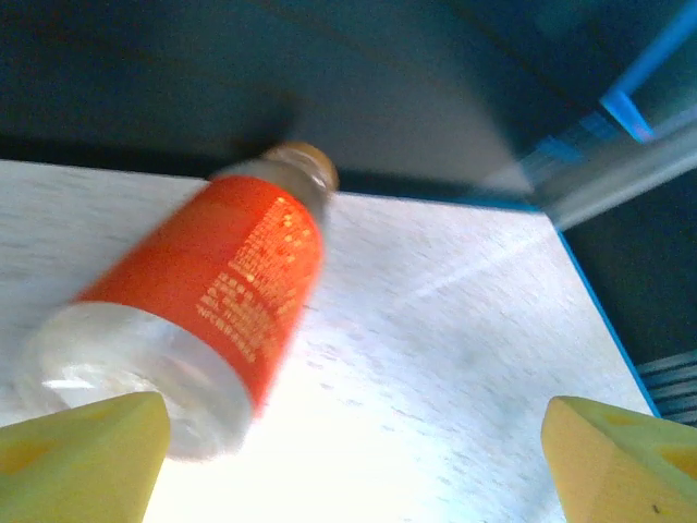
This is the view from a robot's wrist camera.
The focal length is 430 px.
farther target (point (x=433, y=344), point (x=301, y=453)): point (x=433, y=344)
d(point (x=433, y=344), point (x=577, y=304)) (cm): 33.8
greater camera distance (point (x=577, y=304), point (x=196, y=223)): point (x=577, y=304)
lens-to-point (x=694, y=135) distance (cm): 52.6
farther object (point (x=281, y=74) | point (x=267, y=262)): point (x=281, y=74)
